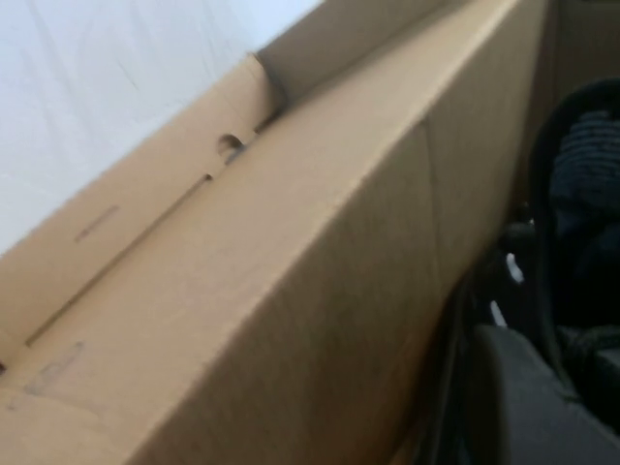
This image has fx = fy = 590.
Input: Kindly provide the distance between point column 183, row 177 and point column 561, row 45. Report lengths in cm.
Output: 20.1
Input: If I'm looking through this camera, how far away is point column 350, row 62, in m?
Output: 0.342
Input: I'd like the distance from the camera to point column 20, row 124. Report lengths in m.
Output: 0.284
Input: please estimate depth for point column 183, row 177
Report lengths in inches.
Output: 12.9
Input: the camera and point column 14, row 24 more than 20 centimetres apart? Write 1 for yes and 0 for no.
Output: 1
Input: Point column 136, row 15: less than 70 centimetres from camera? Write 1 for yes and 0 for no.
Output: 1
